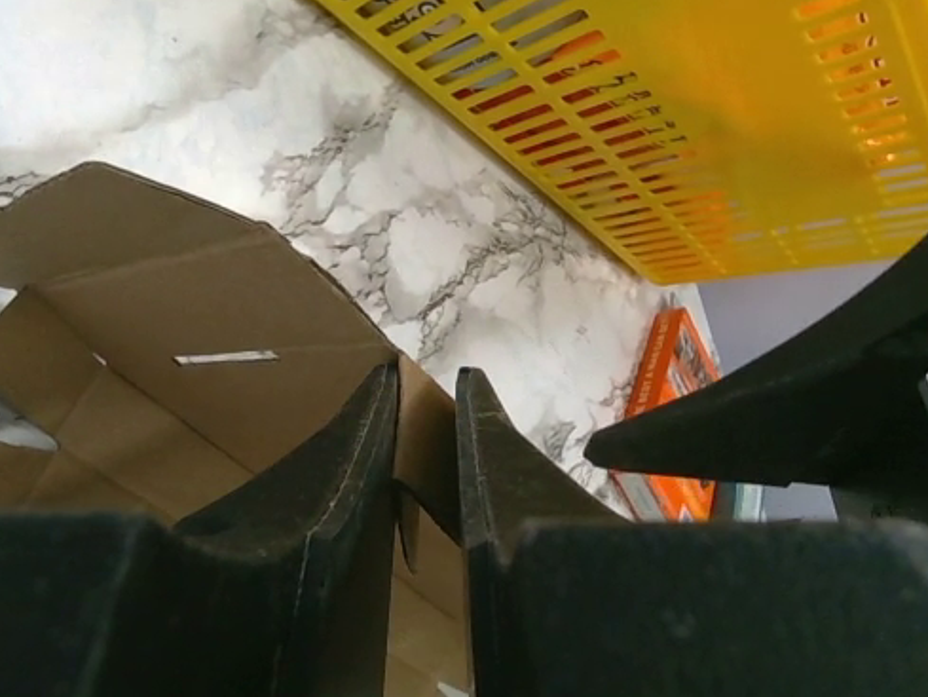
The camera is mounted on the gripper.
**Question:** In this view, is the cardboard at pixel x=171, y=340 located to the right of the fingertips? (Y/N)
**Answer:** N

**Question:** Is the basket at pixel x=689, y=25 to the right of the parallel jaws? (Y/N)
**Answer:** Y

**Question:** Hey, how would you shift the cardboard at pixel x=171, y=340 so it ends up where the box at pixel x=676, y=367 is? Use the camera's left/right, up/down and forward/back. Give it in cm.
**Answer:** Right 23.3 cm; down 4.2 cm; forward 35.0 cm

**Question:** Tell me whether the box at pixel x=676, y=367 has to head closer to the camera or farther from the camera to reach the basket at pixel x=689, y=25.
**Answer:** Closer

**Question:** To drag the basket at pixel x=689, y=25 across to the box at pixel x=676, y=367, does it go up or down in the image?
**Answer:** Down

